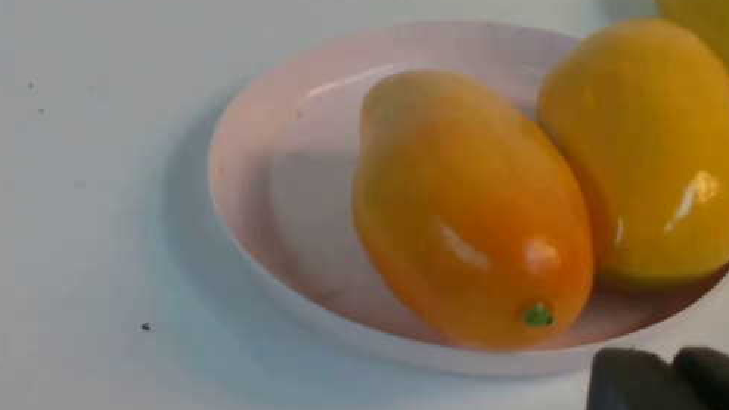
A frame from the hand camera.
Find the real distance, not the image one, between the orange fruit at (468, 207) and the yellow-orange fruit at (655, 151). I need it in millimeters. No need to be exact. Around 67 mm
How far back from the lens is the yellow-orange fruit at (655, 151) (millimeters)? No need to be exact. Around 260 mm
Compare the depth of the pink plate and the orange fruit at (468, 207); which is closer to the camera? The orange fruit
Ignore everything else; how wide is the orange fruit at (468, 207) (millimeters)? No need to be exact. Around 65 mm
